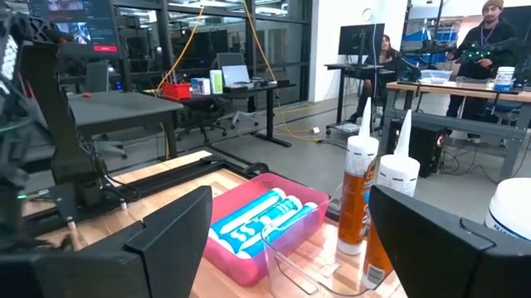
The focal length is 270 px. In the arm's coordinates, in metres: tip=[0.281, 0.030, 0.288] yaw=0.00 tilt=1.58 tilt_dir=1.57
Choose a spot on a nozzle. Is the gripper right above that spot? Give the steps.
Nozzle: at (402, 146)
Where the gripper would land: below the image
Error right in the image ≈ 0.161 m
Error up in the image ≈ 0.239 m
Image right, in the arm's axes = (cos(yaw), sin(yaw)) = (cos(0.00), sin(0.00)) = (1.000, 0.000)
Image up, in the arm's axes = (-sin(yaw), cos(yaw)) = (0.000, 1.000)
Move = error right × image right + error up × image up = 0.161 × (1.000, 0.000) + 0.239 × (0.000, 1.000) = (0.161, 0.239) m
Target = tip + move = (0.281, 0.030) + (0.161, 0.239) = (0.442, 0.269) m
Distance to move = √(0.161² + 0.239²) = 0.288 m
Lined up (within 0.02 m)? 0.288 ≥ 0.02, so no
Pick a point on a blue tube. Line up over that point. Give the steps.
Blue tube: at (251, 251)
Where the gripper would land: below the image
Error right in the image ≈ -0.058 m
Error up in the image ≈ 0.275 m
Image right, in the arm's axes = (cos(yaw), sin(yaw)) = (cos(0.00), sin(0.00)) = (1.000, 0.000)
Image up, in the arm's axes = (-sin(yaw), cos(yaw)) = (0.000, 1.000)
Move = error right × image right + error up × image up = -0.058 × (1.000, 0.000) + 0.275 × (0.000, 1.000) = (-0.058, 0.275) m
Target = tip + move = (0.281, 0.030) + (-0.058, 0.275) = (0.223, 0.305) m
Distance to move = √((-0.058)² + 0.275²) = 0.281 m
Lined up before the move (within 0.02 m)? 0.281 ≥ 0.02, so no
